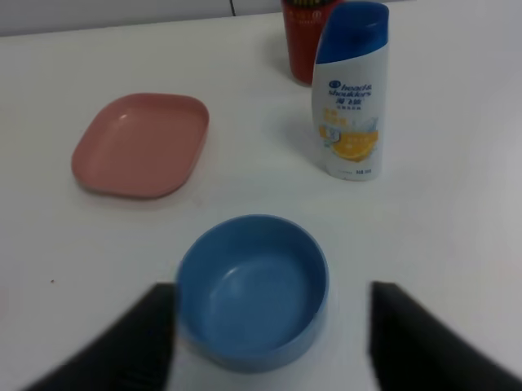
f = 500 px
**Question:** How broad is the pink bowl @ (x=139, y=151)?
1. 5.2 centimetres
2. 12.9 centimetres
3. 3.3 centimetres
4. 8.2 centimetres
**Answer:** 2

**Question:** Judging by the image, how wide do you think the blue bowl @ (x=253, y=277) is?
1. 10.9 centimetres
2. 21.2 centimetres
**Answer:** 1

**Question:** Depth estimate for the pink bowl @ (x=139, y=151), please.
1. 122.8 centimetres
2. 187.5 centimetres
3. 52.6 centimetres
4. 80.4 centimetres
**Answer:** 3

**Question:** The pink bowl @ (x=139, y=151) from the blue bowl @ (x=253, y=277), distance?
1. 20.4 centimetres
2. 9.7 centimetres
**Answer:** 1

